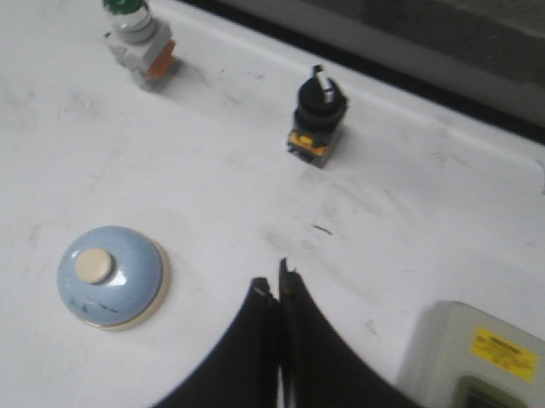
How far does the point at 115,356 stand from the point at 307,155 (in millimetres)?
177

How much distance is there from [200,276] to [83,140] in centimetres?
13.5

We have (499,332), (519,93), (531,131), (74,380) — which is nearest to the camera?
(499,332)

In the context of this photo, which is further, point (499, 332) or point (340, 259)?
point (340, 259)

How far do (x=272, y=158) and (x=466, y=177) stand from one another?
5.44 inches

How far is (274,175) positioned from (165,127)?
0.089 meters

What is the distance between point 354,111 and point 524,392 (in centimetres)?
20.5

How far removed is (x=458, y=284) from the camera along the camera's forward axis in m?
0.268

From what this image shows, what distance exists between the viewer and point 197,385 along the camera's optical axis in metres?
0.066

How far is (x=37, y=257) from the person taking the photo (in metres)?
0.274

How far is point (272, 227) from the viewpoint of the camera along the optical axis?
0.929 ft

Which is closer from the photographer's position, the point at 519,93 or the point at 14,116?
the point at 519,93

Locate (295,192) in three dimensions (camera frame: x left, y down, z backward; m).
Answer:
(-0.018, -0.001, -0.293)

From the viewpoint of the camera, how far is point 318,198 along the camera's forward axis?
0.292 m

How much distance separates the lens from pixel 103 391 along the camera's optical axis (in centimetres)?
24.4

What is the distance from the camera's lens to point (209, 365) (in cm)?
7.1

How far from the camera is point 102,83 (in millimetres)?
326

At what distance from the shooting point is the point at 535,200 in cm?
29.3

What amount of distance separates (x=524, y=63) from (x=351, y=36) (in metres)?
0.118

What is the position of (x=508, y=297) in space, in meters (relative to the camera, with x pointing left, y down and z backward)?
(-0.150, 0.065, -0.265)

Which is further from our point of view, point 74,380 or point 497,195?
point 497,195

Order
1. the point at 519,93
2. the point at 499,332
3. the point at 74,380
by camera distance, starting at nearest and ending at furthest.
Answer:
the point at 499,332 → the point at 74,380 → the point at 519,93

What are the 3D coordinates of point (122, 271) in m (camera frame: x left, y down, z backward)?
(0.083, 0.043, -0.235)
